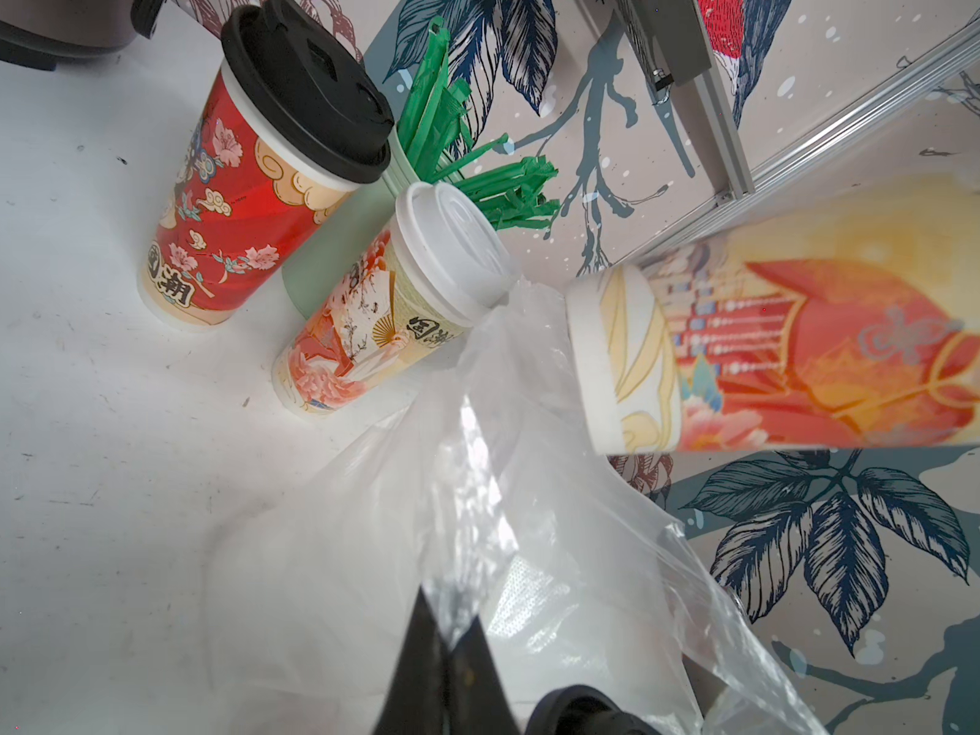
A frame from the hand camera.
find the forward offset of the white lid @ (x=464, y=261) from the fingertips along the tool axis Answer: 149 millimetres from the fingertips.
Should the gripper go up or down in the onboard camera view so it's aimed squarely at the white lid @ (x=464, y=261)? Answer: Shift up.
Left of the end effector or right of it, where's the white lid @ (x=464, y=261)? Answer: My answer: right.
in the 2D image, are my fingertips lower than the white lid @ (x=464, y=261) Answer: Yes.
